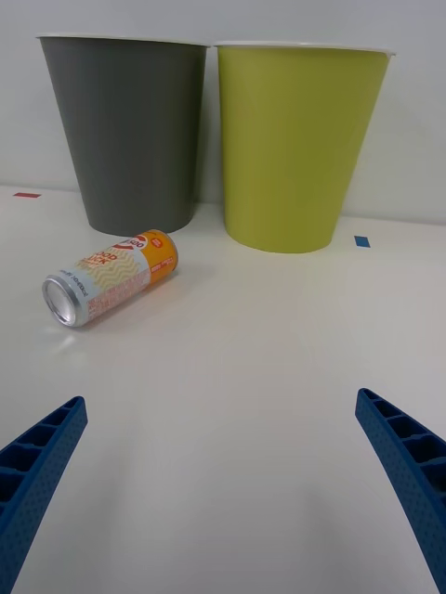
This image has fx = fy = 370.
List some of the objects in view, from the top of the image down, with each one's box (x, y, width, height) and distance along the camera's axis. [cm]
1. dark gray bin: [40, 35, 166, 201]; 41.4 cm
2. yellow-green bin: [216, 42, 176, 210]; 38.9 cm
3. orange beverage can: [43, 230, 135, 97]; 32.1 cm

